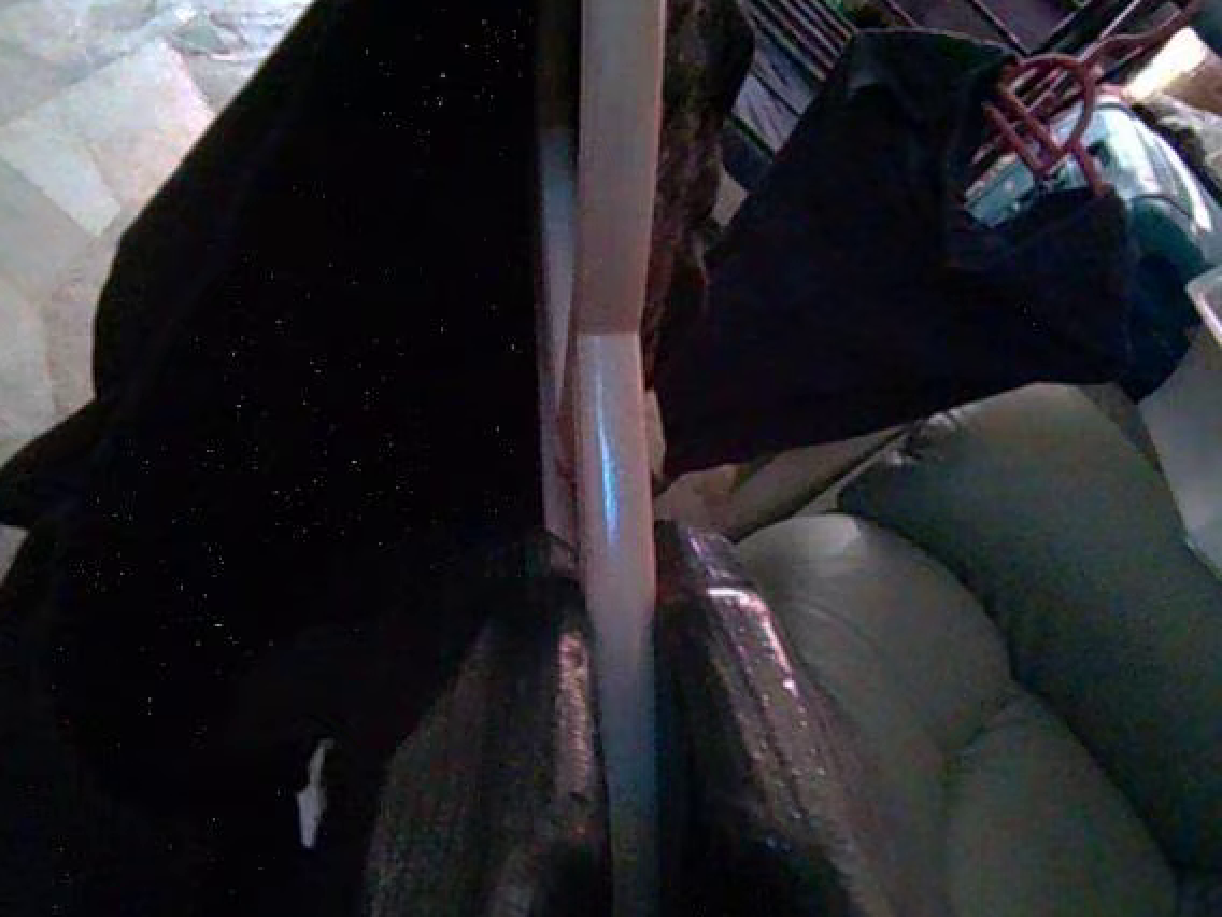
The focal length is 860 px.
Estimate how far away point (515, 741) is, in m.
0.062
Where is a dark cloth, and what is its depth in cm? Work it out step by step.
Position in the image: (870, 308)
Edges: (836, 69), (912, 416)
Apparent size = √((912 − 836)² + (416 − 69)²) = 355 px
Actual size ≈ 25.7 cm
Depth = focal length × actual size / apparent size = 860 × 25.7 / 355 = 62.3 cm
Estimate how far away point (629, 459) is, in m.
0.082
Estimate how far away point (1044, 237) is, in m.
0.505
